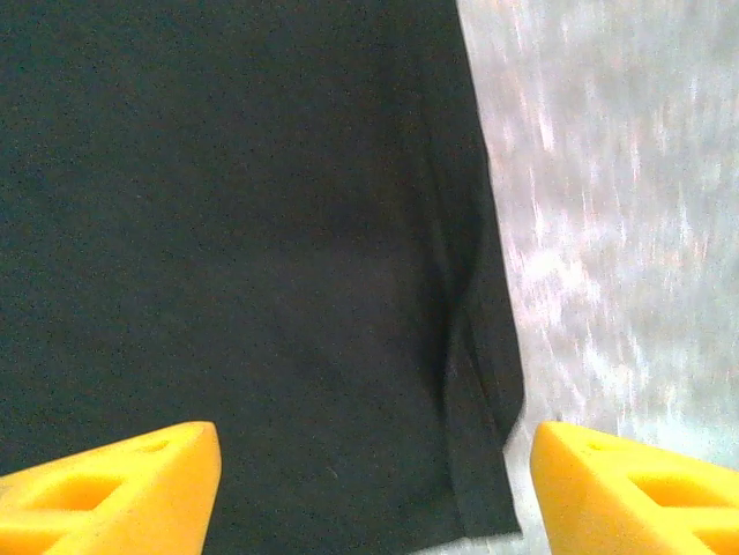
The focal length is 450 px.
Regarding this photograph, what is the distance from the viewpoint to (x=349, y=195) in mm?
194

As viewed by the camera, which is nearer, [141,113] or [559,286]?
[141,113]

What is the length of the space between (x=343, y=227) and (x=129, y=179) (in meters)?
0.090

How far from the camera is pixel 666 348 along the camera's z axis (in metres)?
0.212

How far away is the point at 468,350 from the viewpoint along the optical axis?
0.658ft

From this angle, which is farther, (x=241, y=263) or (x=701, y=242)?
(x=701, y=242)

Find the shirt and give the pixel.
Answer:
[478,439]

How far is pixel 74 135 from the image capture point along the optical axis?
0.596ft

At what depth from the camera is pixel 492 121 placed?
20.1 cm

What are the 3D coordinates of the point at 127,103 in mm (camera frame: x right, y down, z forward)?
(-101, -70, 184)

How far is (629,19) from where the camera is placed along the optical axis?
20.7cm

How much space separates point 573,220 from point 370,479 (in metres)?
0.148

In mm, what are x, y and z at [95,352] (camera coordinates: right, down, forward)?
(-115, 32, 184)

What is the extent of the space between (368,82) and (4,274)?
6.65 inches

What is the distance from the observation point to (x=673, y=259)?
212 mm

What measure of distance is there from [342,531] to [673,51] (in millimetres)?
267

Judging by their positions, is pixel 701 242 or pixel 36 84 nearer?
pixel 36 84

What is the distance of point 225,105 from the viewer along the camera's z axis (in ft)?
0.616
